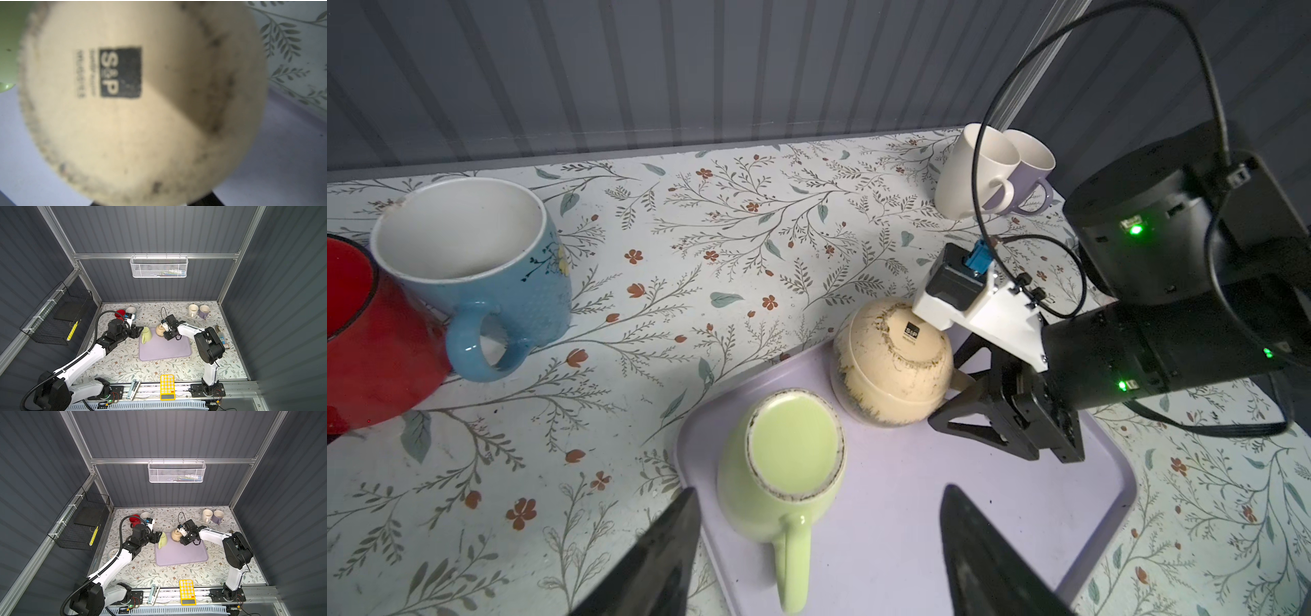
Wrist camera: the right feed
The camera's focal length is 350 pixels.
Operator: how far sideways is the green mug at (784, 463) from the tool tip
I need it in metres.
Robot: left: 0.017 metres
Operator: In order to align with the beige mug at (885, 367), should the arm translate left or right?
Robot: right
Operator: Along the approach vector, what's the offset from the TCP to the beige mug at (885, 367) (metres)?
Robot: 0.146 metres
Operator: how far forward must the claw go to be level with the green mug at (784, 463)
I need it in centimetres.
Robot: 6.9 centimetres
